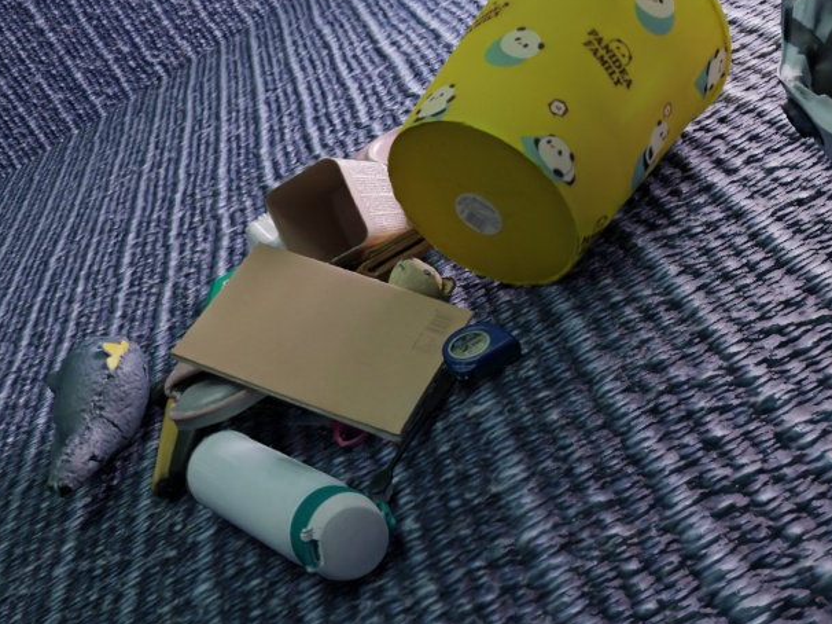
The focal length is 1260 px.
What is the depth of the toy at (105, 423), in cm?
129.2
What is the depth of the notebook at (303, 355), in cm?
105.0
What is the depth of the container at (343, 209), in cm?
121.5
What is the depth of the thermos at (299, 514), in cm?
92.5
